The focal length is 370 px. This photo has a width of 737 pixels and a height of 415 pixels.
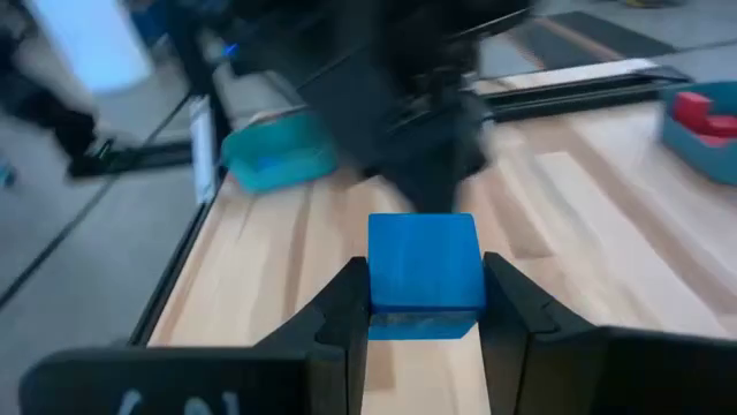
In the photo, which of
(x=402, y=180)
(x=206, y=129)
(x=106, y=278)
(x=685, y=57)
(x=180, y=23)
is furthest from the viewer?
(x=685, y=57)

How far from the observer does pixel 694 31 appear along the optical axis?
305.0cm

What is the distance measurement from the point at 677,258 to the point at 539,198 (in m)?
0.144

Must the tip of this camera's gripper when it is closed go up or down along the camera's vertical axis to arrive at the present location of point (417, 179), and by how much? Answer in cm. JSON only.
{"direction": "up", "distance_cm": 3.2}

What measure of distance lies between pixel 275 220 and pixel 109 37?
4077 mm

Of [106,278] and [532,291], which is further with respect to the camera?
[106,278]

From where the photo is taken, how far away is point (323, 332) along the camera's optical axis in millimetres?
63

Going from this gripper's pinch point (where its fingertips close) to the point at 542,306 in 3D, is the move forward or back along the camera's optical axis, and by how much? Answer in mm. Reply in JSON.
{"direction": "back", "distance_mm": 36}

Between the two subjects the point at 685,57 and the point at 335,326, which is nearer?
the point at 335,326

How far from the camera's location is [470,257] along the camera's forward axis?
0.325 ft

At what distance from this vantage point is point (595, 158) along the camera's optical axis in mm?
493

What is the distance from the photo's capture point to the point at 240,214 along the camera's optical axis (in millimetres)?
505

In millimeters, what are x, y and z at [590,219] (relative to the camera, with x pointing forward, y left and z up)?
(407, -238, -10)

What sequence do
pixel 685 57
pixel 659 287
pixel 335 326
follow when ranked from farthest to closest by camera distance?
pixel 685 57 → pixel 659 287 → pixel 335 326

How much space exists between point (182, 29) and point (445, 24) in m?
0.466

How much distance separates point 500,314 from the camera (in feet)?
0.230

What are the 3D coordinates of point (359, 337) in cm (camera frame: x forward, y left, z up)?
(7.4, 0.3, -2.5)

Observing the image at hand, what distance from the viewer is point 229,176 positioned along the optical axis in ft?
1.935

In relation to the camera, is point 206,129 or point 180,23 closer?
point 180,23

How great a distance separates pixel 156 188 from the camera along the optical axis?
1.963 ft

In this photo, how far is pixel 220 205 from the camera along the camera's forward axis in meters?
0.530

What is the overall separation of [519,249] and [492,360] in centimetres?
34.4

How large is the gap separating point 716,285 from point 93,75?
458.0cm

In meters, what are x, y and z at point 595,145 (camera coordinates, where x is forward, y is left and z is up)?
(0.514, -0.309, 0.090)

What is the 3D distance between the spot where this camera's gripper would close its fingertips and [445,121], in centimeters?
8.7

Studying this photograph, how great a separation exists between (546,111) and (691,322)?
39.2cm

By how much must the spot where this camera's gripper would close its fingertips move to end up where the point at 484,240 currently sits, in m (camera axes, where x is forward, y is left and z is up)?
(0.296, -0.110, -0.014)
